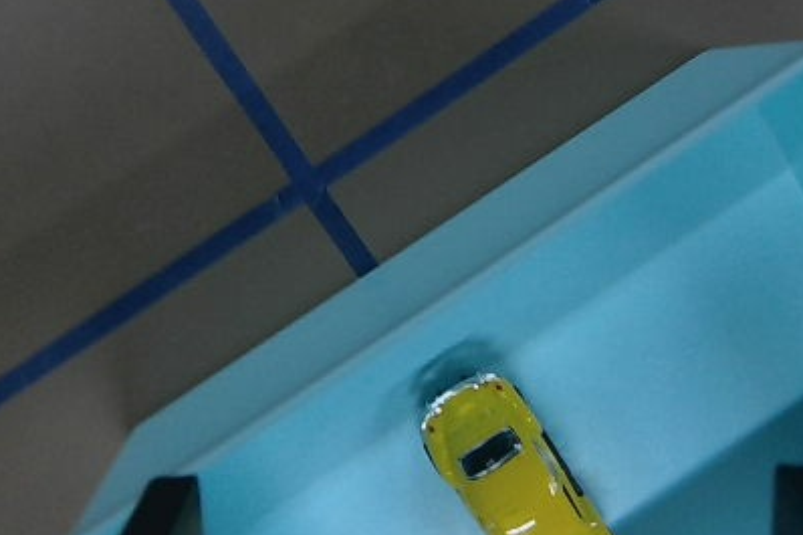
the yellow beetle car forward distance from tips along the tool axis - 21 cm.
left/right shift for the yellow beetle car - Right 2 cm.
